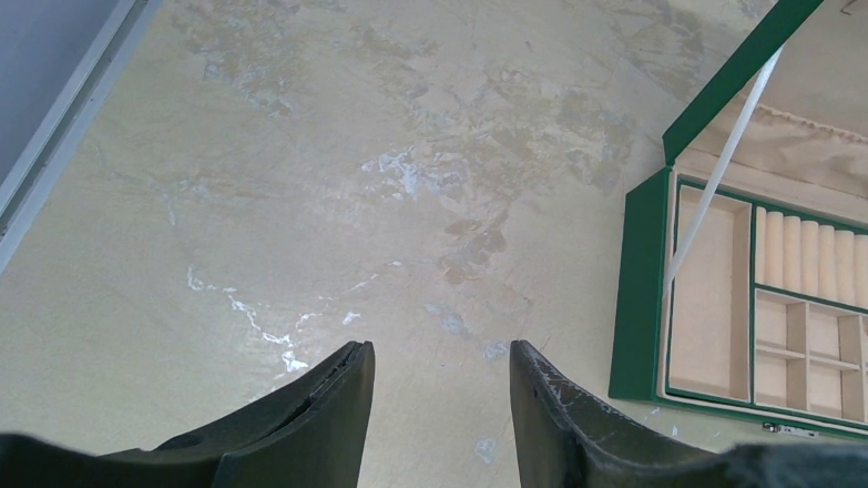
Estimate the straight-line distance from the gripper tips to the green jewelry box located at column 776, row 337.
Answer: approximately 32 centimeters
